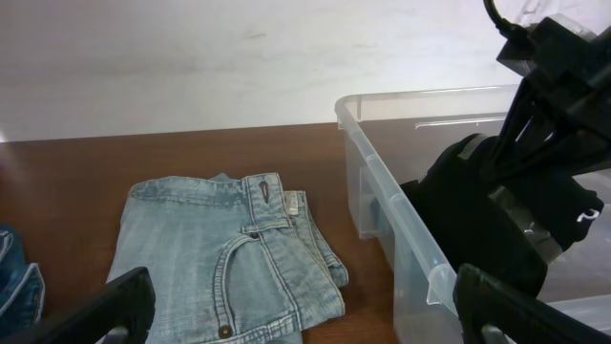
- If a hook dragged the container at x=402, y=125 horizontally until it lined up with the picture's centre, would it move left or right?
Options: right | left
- left
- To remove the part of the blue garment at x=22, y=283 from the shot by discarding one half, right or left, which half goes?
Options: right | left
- left
